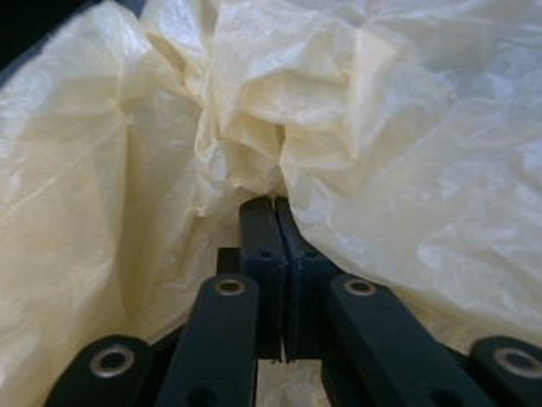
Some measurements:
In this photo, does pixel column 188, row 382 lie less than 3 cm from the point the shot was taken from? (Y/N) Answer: N
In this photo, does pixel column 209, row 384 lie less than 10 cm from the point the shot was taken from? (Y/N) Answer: Y
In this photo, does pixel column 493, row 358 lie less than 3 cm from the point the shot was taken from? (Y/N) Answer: N
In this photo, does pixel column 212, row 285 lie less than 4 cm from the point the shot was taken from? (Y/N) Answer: N
